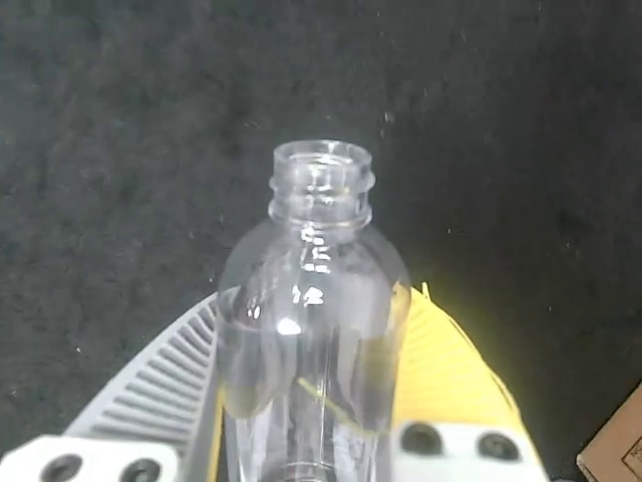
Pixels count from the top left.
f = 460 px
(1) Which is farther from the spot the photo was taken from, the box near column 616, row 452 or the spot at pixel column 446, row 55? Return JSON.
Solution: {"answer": "box near column 616, row 452"}
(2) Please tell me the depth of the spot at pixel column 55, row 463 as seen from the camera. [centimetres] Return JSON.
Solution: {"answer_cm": 7}
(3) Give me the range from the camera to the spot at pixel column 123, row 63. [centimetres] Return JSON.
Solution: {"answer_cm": 14}
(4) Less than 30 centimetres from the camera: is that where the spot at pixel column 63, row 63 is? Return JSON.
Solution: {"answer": true}
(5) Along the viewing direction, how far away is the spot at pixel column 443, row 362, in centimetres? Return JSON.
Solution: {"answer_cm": 10}
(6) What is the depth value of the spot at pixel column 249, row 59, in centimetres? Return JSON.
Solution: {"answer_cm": 14}
